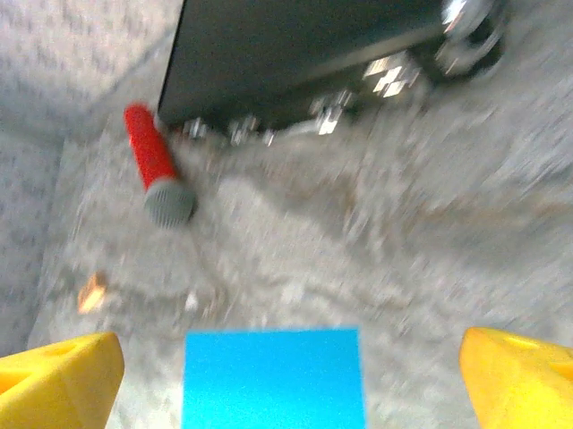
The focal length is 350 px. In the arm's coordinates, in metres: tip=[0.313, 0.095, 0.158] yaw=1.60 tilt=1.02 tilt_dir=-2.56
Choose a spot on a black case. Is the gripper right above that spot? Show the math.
Black case: pixel (295, 54)
Spot straight below the gripper: (456, 346)
Error right in the image ≈ -0.044 m
Error up in the image ≈ 0.180 m
Image right, in the arm's axes = (cos(yaw), sin(yaw)) = (cos(1.60), sin(1.60)) = (-0.029, 1.000)
Image up, in the arm's axes = (-sin(yaw), cos(yaw)) = (-1.000, -0.029)
Move = error right × image right + error up × image up = -0.044 × (-0.029, 1.000) + 0.180 × (-1.000, -0.029) = (-0.179, -0.049) m
Goal = tip + move = (0.313, 0.095) + (-0.179, -0.049) = (0.134, 0.046) m
Length of the move = √((-0.179)² + (-0.049)²) = 0.186 m
Lined up (within 0.02 m)? 0.186 ≥ 0.02, so no
